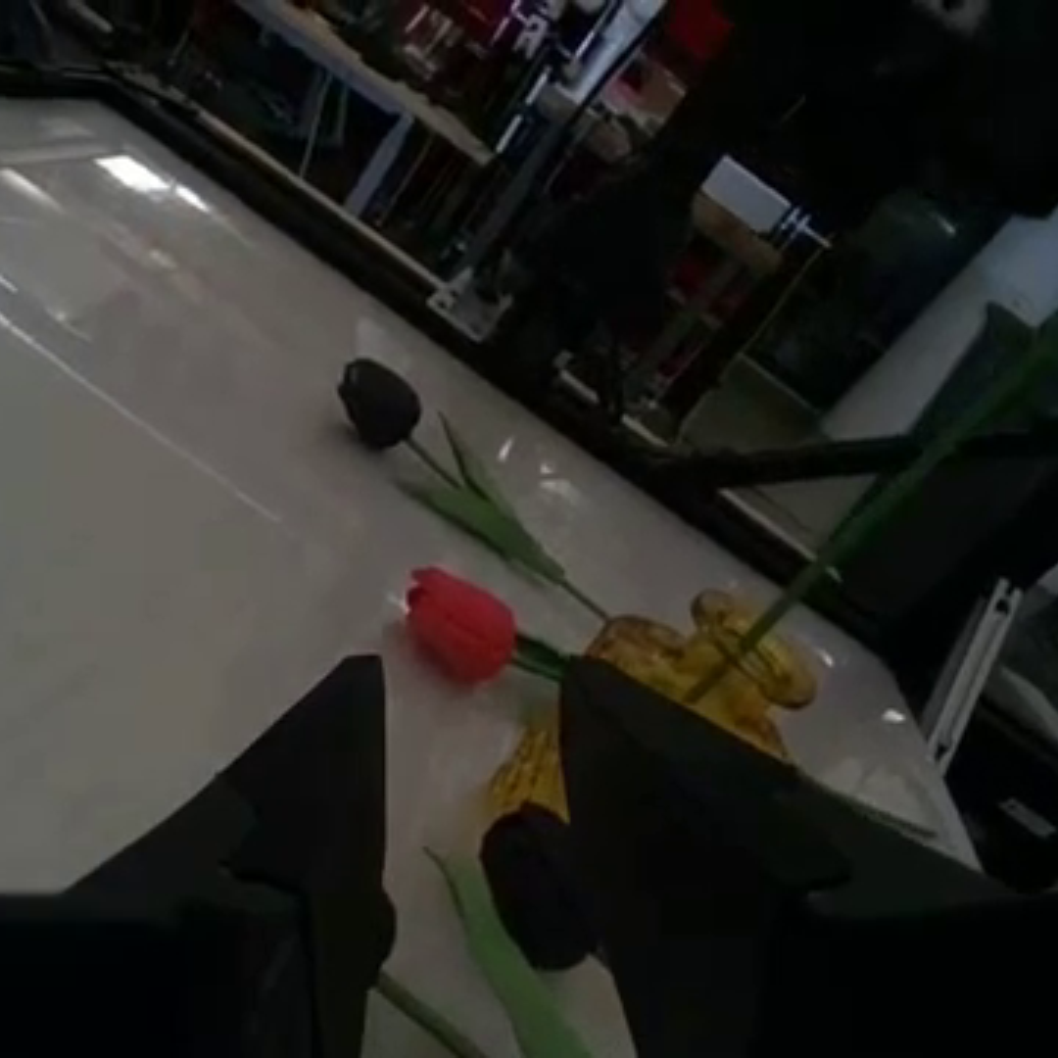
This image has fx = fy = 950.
How long is the red flower at (462, 630), as best you can tell?
2 in
Tell me how far into the scene the leaf at (515, 988) sits, measured from the camera.
a: 6 in b: 10 in
b
